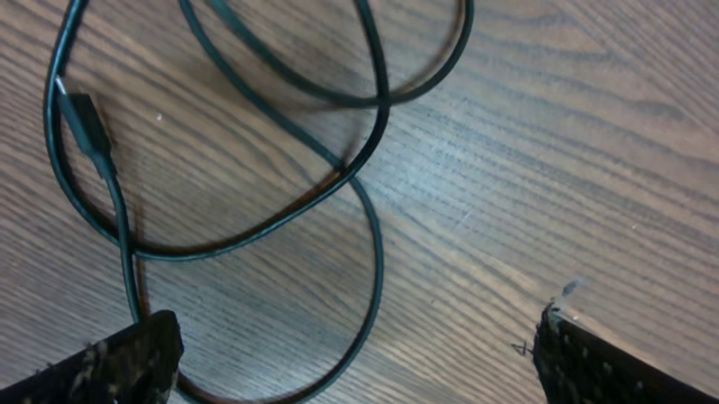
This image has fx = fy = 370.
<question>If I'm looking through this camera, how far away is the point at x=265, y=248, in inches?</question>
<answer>About 6.7 inches from the camera.</answer>
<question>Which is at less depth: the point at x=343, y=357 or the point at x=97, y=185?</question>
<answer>Looks like the point at x=97, y=185.</answer>
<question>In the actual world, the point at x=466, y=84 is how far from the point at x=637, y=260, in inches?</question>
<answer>Somewhere around 5.4 inches.</answer>
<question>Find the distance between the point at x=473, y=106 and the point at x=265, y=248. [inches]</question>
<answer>Close to 4.8 inches.</answer>
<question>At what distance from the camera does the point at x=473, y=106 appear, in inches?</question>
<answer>The camera is 7.0 inches from the point at x=473, y=106.</answer>
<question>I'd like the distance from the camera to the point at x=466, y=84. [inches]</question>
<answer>Estimated at 6.9 inches.</answer>
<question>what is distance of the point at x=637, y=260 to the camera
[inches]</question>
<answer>Around 7.9 inches.</answer>
